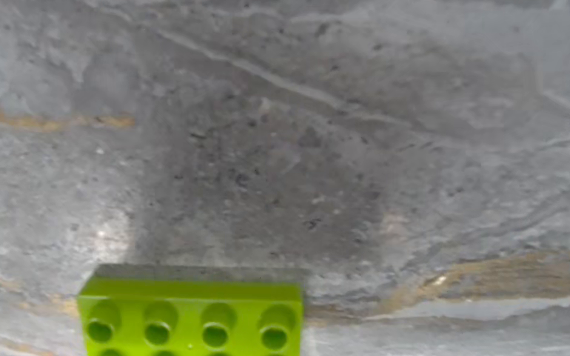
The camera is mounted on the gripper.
Looking through the camera, the spot at (385,317) is about 12.3 cm away.
Seen from the camera, the spot at (350,284) lies at a depth of 11.9 cm.
A string stretched from the spot at (350,284) to the spot at (159,140) would measure 6.6 cm.
